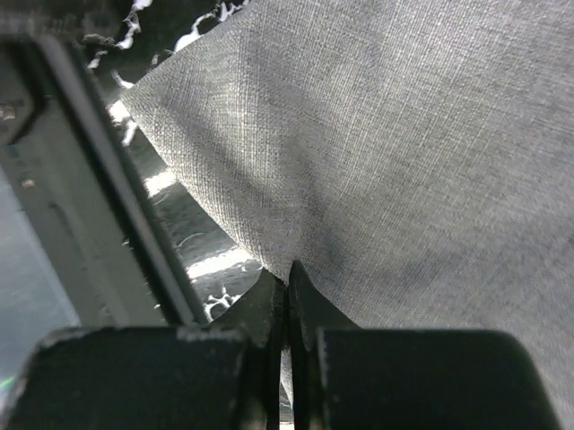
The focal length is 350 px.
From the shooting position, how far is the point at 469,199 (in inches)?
4.59

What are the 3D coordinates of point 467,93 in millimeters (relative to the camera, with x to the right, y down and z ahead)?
(56, -39, 110)

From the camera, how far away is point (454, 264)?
0.124 metres

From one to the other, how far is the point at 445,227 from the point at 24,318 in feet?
1.435

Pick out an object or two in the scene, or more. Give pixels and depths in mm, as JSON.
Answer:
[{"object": "napkin", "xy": [404, 134], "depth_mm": 121}]

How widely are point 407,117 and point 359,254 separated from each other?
0.176ft

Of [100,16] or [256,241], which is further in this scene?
[100,16]

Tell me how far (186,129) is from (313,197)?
0.053m

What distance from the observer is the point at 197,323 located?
230 millimetres

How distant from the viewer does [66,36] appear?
0.208 meters

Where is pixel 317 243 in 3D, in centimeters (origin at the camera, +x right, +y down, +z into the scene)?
(1.1, 1.0, 14.0)

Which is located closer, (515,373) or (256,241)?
(515,373)

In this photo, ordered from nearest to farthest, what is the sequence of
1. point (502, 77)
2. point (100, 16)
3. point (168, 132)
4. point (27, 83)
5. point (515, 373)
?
point (515, 373) < point (502, 77) < point (168, 132) < point (100, 16) < point (27, 83)

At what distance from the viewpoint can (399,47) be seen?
0.115 m

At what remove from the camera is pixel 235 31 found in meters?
0.118

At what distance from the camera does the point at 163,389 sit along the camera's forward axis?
1.20 inches

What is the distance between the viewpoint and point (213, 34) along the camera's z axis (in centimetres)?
12.0

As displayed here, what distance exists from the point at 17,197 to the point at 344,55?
30.5cm
